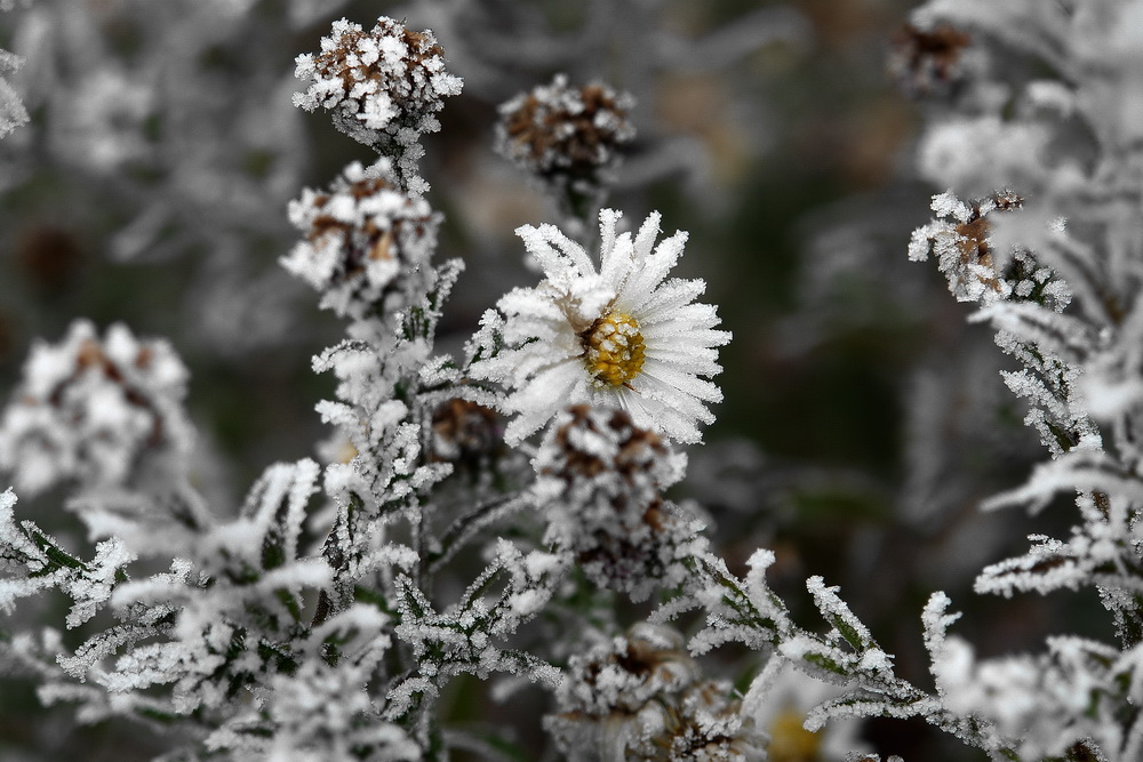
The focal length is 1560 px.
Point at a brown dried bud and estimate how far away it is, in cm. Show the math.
Pixel: (565, 129)
Opposite edges: (496, 136), (630, 122)
Span in pixels = sqrt((630 - 496)**2 + (136 - 122)**2) = 135 px
Physical span ~ 2.1 cm
Depth = focal length * physical span / span in pixels = 1560 * 2.1 / 135 = 24.3 cm
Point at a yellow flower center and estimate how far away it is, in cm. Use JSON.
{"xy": [614, 349], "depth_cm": 21.1}
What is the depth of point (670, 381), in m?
0.212
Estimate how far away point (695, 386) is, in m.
0.209
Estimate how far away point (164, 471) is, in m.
0.165
